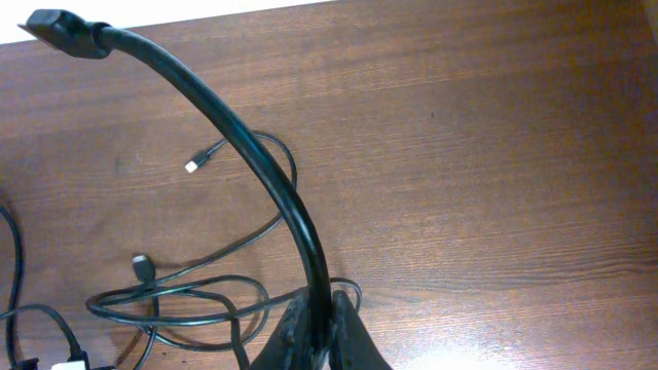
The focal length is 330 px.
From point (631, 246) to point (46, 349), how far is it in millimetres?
712

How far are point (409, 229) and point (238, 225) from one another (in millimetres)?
213

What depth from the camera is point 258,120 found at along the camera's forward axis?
44.6cm

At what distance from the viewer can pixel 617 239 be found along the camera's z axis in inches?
15.69

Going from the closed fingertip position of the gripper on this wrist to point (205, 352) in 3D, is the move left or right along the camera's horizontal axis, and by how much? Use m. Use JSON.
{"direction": "left", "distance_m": 0.142}

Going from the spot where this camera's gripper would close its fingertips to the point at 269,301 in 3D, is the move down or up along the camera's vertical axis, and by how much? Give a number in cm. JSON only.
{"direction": "down", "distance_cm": 10.6}

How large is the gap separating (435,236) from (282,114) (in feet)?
0.82

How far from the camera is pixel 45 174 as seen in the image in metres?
0.44

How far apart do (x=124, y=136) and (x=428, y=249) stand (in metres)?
0.42

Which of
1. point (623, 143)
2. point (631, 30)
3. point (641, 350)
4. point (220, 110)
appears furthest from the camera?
point (631, 30)

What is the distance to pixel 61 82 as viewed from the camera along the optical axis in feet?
1.54

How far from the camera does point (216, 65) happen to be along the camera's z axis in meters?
0.47

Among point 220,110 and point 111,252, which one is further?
point 111,252

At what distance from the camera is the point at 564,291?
0.39 m

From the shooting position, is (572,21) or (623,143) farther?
(572,21)

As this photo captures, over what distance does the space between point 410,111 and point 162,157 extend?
333 millimetres

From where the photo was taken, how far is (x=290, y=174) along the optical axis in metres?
0.43

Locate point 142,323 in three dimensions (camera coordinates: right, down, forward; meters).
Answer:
(-0.221, 0.167, 0.398)

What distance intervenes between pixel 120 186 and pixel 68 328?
18.0 cm

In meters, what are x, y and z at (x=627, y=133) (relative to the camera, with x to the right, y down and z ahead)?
(0.388, -0.066, 0.425)

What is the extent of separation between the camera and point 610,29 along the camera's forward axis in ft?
1.50

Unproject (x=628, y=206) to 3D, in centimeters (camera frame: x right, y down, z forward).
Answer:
(37.2, 2.7, 40.6)

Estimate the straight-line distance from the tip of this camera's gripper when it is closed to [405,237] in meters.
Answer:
0.33

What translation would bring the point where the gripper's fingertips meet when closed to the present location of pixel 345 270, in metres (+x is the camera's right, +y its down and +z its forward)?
(0.024, 0.070, 0.308)

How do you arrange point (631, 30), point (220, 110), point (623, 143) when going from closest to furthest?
point (220, 110)
point (623, 143)
point (631, 30)

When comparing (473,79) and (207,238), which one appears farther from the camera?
(473,79)

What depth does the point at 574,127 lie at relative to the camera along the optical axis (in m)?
0.43
